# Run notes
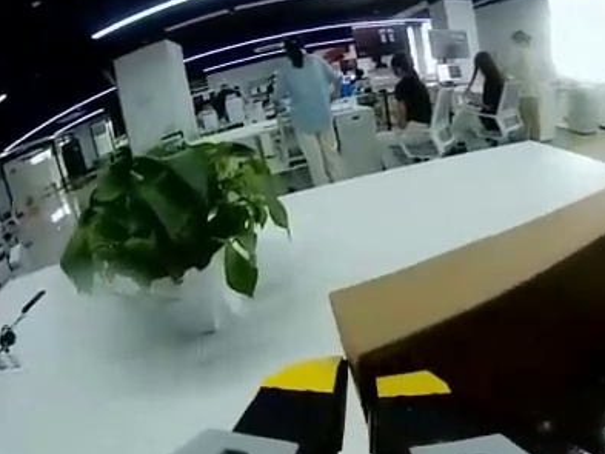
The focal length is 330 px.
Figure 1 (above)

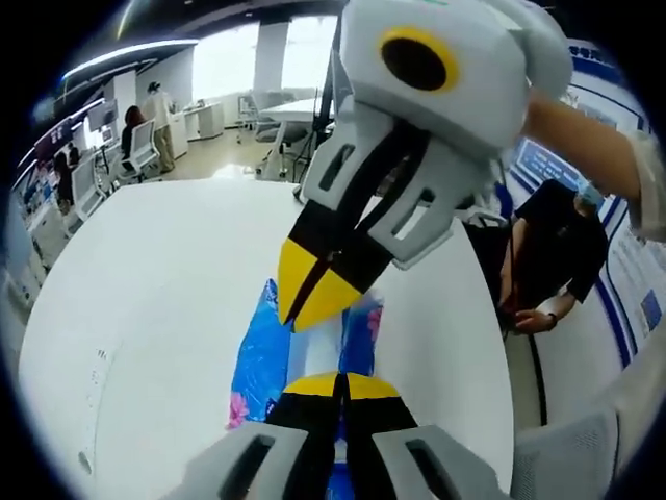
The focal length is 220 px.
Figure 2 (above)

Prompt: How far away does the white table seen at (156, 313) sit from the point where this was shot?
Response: 0.22 metres.

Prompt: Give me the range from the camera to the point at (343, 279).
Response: It's 0.10 metres away.

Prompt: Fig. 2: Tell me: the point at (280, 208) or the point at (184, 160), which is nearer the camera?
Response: It's the point at (280, 208).

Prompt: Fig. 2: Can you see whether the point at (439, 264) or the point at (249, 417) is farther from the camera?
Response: That would be the point at (439, 264).

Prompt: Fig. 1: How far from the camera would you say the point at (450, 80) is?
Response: It's 3.15 metres away.

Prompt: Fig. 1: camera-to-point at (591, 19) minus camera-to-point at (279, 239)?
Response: My estimate is 1.71 metres.

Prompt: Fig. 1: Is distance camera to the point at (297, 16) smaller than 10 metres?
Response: yep

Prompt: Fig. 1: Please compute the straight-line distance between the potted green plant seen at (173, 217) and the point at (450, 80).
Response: 3.72 metres

